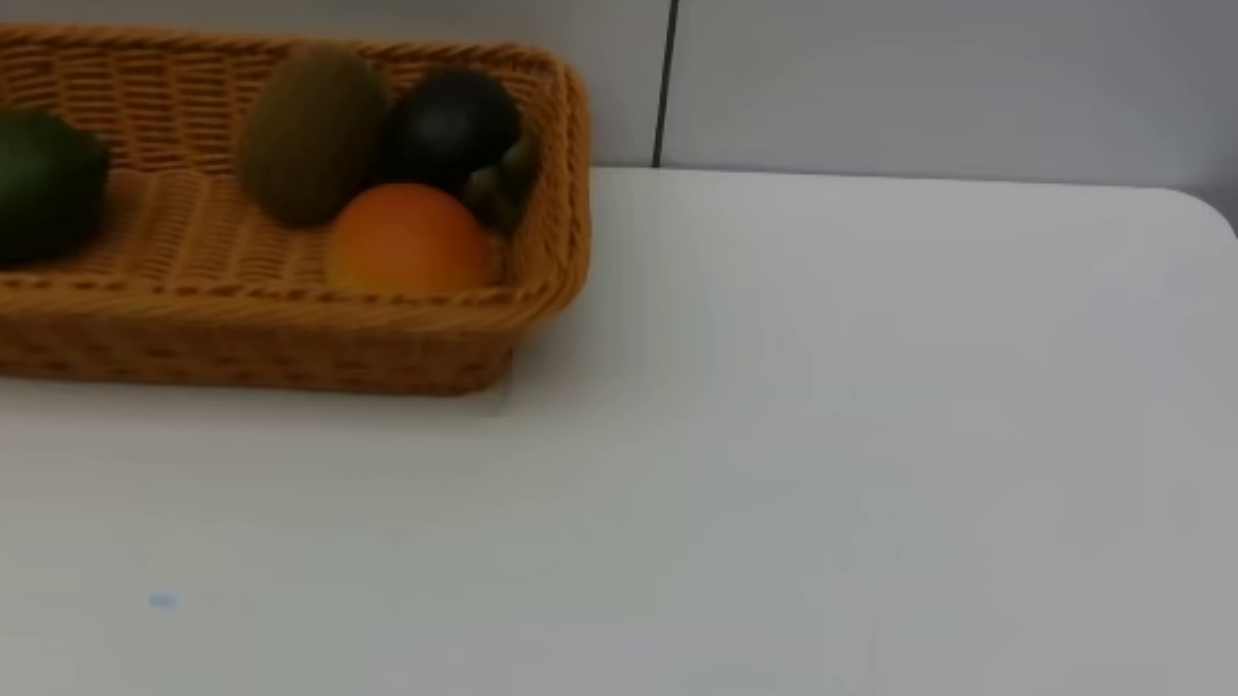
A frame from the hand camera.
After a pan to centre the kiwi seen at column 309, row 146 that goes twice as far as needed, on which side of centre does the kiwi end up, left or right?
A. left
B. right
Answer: B
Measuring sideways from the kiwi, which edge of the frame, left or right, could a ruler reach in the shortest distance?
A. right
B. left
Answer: B
